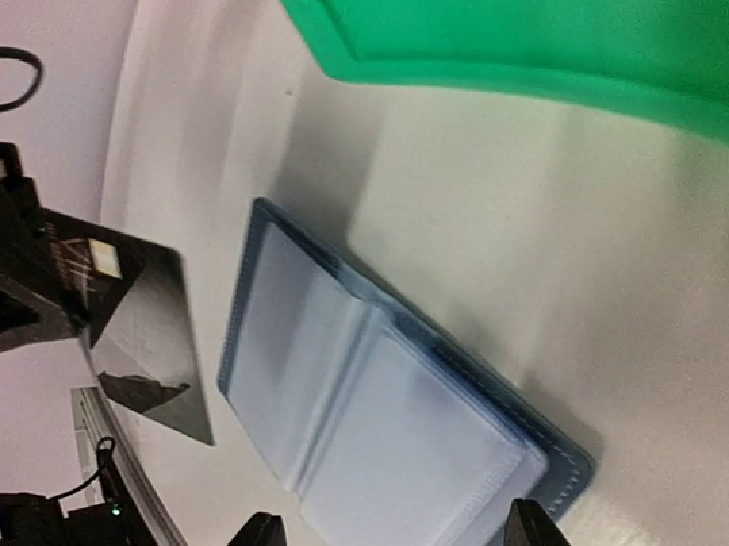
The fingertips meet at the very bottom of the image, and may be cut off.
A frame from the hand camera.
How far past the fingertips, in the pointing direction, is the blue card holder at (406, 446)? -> 39 millimeters forward.
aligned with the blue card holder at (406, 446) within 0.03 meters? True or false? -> true
